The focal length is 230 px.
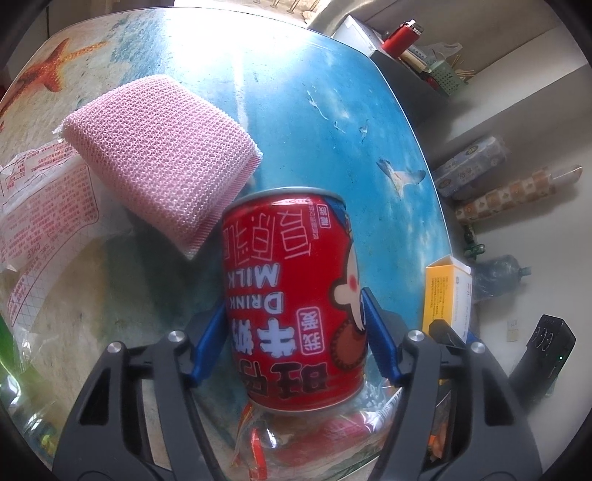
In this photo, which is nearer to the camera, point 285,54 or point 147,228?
point 147,228

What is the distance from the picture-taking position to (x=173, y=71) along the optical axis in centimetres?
13.7

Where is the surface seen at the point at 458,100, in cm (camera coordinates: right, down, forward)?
(88.2, -74.3, 84.7)

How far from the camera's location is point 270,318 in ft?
0.258

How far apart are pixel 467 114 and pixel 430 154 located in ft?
1.136

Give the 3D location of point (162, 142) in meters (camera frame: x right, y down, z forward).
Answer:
(-0.062, -0.043, 0.085)

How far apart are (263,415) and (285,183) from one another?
14.5 centimetres

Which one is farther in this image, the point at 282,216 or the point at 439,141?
the point at 439,141

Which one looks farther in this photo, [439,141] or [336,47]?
[439,141]

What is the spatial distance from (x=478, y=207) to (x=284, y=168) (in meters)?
1.537

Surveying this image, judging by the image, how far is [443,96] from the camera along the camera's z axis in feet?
2.544

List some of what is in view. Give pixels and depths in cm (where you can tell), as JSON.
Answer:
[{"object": "sea-print table", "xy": [315, 111], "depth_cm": 19.5}, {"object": "crumpled clear wrapper", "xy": [315, 437]}, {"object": "pink sponge", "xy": [159, 148], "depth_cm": 8.4}, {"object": "printed plastic bag", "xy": [44, 207]}, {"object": "red milk drink can", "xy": [296, 296], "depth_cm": 7.9}]

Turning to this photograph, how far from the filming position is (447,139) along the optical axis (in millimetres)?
972

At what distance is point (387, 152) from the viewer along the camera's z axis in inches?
9.14

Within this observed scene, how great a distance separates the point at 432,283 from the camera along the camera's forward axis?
193 millimetres

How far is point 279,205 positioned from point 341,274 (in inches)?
1.40

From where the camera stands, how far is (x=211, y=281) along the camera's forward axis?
0.120m

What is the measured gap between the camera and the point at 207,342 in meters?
0.076
